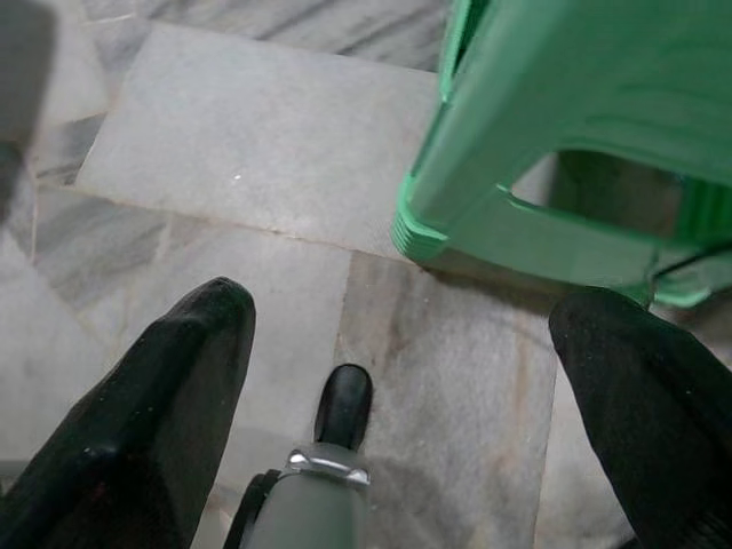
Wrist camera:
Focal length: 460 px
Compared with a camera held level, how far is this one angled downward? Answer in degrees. about 82 degrees
